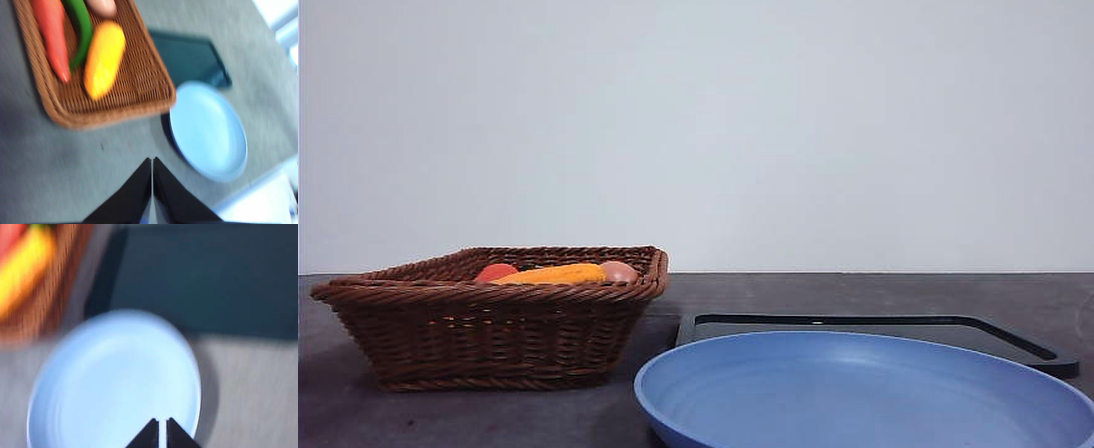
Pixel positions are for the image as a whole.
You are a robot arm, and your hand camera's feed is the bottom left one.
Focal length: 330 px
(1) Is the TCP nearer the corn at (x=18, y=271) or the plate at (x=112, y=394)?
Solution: The plate.
